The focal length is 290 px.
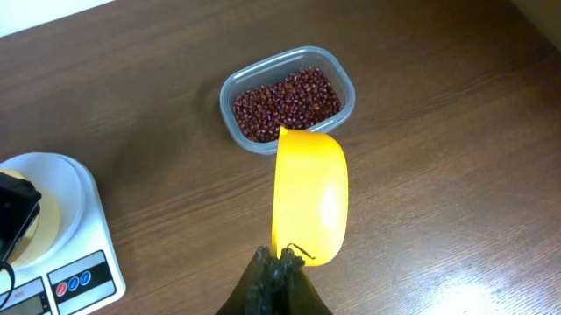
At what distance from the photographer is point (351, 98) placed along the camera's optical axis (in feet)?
1.139

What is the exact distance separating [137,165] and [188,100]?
122 millimetres

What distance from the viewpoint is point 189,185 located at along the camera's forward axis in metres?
0.390

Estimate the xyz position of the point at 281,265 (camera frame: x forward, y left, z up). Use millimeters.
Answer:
(79, -1, -30)

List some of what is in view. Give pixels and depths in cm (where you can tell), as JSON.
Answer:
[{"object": "beans", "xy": [285, 100], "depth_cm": 38.5}, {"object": "yellow scoop", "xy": [308, 197], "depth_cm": 9.6}, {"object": "wooden table", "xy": [439, 192], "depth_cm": 38.1}, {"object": "clear container", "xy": [349, 87]}]

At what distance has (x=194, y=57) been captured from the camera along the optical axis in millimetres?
463

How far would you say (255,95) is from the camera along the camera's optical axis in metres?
0.385

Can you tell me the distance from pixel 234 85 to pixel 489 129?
372 millimetres

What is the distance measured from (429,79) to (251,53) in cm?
28.6

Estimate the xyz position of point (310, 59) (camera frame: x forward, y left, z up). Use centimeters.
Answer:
(38.3, -4.4, 13.3)

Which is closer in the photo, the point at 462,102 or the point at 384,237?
the point at 384,237

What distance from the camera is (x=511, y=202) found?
37.5 centimetres

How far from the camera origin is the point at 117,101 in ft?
1.433

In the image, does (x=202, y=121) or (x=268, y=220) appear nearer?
(x=268, y=220)

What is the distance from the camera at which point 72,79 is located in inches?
17.79

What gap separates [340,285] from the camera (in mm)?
345

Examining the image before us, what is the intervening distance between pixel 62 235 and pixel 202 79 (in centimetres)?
28.0

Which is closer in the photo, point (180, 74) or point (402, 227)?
point (402, 227)
